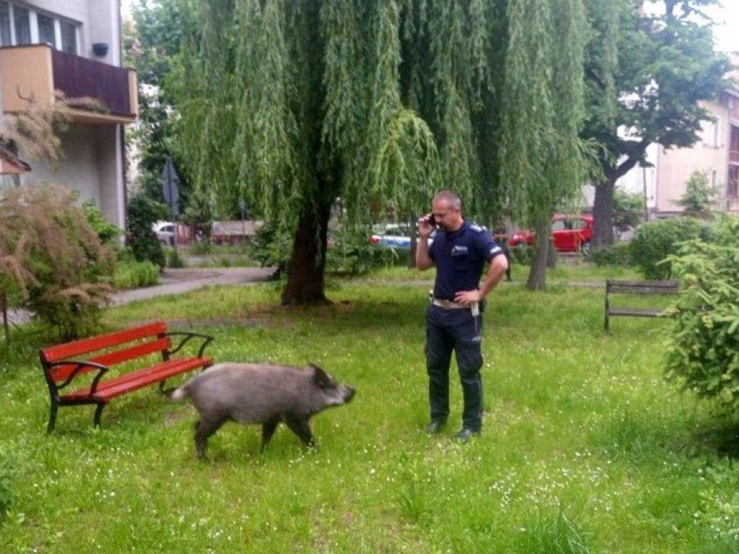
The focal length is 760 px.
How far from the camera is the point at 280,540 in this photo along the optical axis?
15.0 ft

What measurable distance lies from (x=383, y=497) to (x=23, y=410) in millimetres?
3981

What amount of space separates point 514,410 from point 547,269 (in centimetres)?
1562

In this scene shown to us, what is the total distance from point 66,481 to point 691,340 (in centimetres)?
460

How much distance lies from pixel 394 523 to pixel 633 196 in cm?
3452

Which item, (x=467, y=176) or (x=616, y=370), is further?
(x=467, y=176)

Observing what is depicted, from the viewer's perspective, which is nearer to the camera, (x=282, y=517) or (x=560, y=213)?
(x=282, y=517)

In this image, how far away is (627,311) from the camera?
1154 cm

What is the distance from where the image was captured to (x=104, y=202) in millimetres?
20880

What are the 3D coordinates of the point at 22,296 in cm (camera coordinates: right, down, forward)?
(-415, 23, 896)

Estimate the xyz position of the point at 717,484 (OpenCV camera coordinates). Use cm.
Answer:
(239, 143, 535)

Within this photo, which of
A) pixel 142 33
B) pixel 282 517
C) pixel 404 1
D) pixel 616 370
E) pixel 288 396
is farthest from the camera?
pixel 142 33

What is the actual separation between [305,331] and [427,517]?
682 centimetres

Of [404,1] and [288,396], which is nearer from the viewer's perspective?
[288,396]

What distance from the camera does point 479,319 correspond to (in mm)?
6432

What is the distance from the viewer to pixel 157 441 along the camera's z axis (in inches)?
248

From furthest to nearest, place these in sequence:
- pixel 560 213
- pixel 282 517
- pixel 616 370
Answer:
pixel 560 213 → pixel 616 370 → pixel 282 517

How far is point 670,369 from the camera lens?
5778mm

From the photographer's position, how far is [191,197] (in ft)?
41.4

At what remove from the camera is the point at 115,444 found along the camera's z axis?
246 inches

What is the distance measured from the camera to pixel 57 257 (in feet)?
30.1

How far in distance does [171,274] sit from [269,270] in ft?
9.68

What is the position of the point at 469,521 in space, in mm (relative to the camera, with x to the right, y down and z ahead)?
(619, 1517, 4759)
